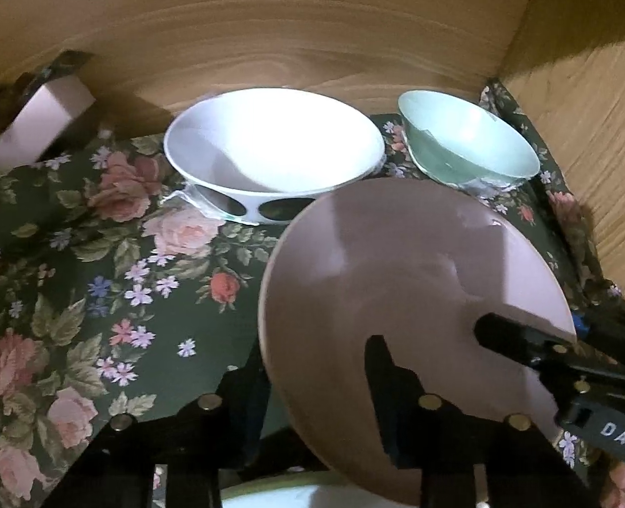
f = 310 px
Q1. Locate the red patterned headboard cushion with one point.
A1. No red patterned headboard cushion in this image

